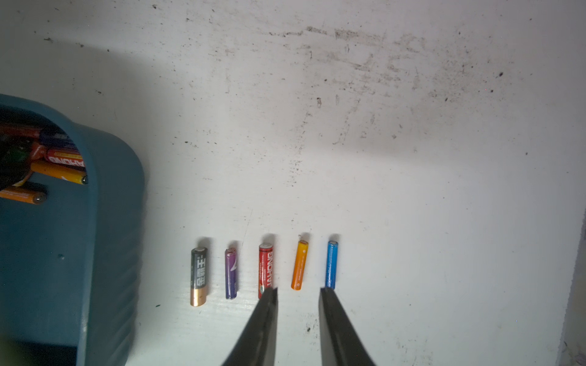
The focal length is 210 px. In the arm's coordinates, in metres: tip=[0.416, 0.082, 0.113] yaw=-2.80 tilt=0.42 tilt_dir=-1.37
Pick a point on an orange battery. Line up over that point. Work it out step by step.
Orange battery: pixel (302, 247)
Spot straight below the gripper: (288, 231)
Offset right in the image ~ 0.013 m
Offset up in the image ~ -0.011 m
Image right, in the arm's axes = (cos(yaw), sin(yaw)) = (cos(-2.80), sin(-2.80)) = (-0.942, -0.335)
Image up, in the arm's axes = (-sin(yaw), cos(yaw)) = (0.335, -0.942)
Move = offset right * image right + offset up * image up = 0.013 * (-0.942, -0.335) + (-0.011) * (0.335, -0.942) = (-0.016, 0.006) m
Target = tip + move = (0.416, 0.082) + (-0.016, 0.006) = (0.400, 0.088) m
Distance to move = sqrt((-0.016)**2 + 0.006**2) = 0.017 m
Lined up before the move (within 0.02 m)? 0.017 < 0.02, so yes
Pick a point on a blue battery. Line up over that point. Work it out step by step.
Blue battery: pixel (332, 244)
Spot straight below the gripper: (288, 231)
Offset right in the image ~ 0.043 m
Offset up in the image ~ -0.010 m
Image right, in the arm's axes = (cos(yaw), sin(yaw)) = (cos(-2.80), sin(-2.80)) = (-0.942, -0.335)
Image up, in the arm's axes = (-sin(yaw), cos(yaw)) = (0.335, -0.942)
Move = offset right * image right + offset up * image up = 0.043 * (-0.942, -0.335) + (-0.010) * (0.335, -0.942) = (-0.044, -0.005) m
Target = tip + move = (0.416, 0.082) + (-0.044, -0.005) = (0.372, 0.077) m
Distance to move = sqrt((-0.044)**2 + (-0.005)**2) = 0.044 m
Lined up before the move (within 0.02 m)? 0.044 >= 0.02, so no
